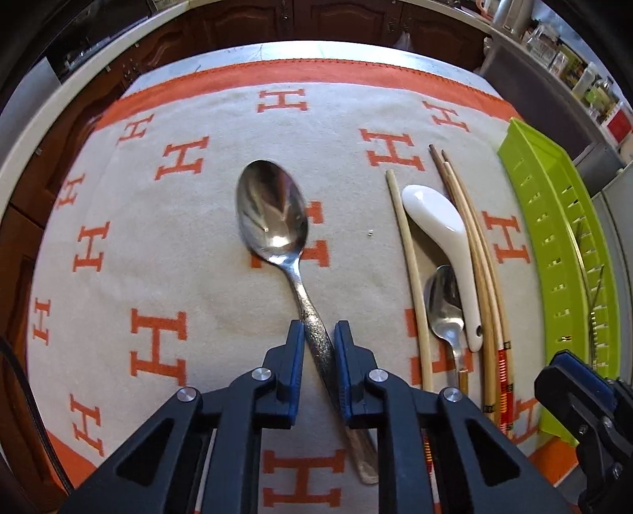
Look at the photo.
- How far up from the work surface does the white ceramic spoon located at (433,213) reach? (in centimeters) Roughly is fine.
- About 2 cm
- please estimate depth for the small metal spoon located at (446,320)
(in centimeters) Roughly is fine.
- About 13 cm
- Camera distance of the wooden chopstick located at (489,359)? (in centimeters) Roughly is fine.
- About 12 cm
